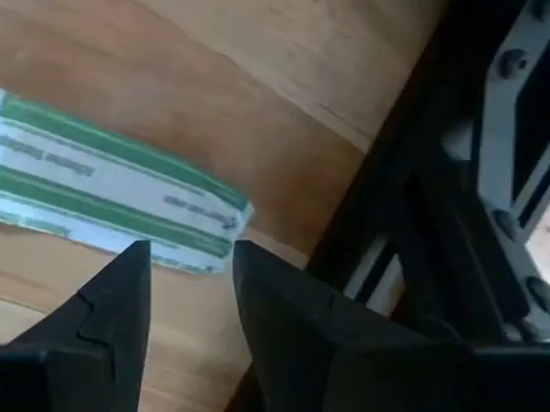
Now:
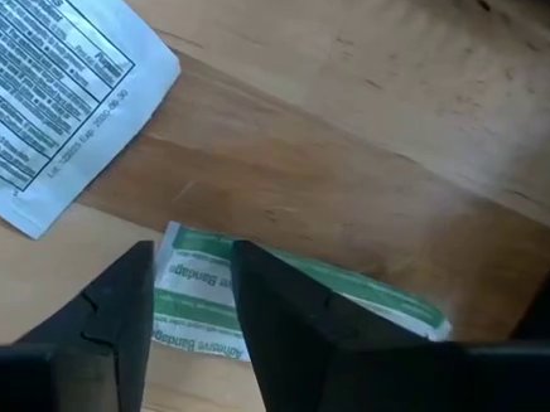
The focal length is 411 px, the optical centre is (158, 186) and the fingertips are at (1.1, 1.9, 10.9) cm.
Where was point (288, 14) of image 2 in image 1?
out of view
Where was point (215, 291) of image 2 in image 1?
[42, 166]
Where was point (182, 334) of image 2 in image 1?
[7, 208]
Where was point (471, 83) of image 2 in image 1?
out of view
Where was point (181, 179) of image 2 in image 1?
[11, 47]
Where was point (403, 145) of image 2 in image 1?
[226, 46]
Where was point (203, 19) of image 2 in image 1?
out of view
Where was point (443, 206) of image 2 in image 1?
[262, 109]
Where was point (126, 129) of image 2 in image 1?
out of view
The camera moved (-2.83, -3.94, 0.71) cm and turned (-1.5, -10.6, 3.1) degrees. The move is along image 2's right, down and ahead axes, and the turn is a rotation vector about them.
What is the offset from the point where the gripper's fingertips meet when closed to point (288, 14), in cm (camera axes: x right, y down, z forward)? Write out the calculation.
In image 1: out of view, so can't triangulate
Depth by eye ≈ 10.7 cm
Right of the camera = (x - centre x) · depth / focal length = (288 - 158) · 10.7 / 411 = 3.4 cm
Down from the camera = (y - centre y) · depth / focal length = (14 - 186) · 10.7 / 411 = -4.5 cm
From the fingertips = (right, down, depth) - fingertips = (3.4, -4.5, 10.7) - (1.1, 1.9, 10.9) = (2.3, -6.4, -0.2) cm
Between the fingers? no
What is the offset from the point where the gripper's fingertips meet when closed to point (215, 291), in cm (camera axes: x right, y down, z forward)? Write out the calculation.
In image 1: (42, 166)
Lens distortion: small
With the camera's turn undone = (42, 166) rotated by (1.5, 10.6, -3.1) degrees = (120, 160)
Parallax in y = 160 - 291 = -131 px
Pixels from centre = 160 - 186 = -26 px
Depth = (focal length · move down - pixels from centre · move ahead) / parallax = (411 · (-3.94) - (-26) · 0.71) / (-131) = (-1619.34 - (-18.46)) / (-131) = -1600.88 / (-131) = 12.2 cm
Right of the camera = (x - centre x) · depth / focal length = (215 - 158) · 12.2 / 411 = 1.7 cm
Down from the camera = (y - centre y) · depth / focal length = (291 - 186) · 12.2 / 411 = 3.1 cm
From the fingertips = (right, down, depth) - fingertips = (1.7, 3.1, 12.2) - (1.1, 1.9, 10.9) = (0.6, 1.2, 1.3) cm
Between the fingers? maybe
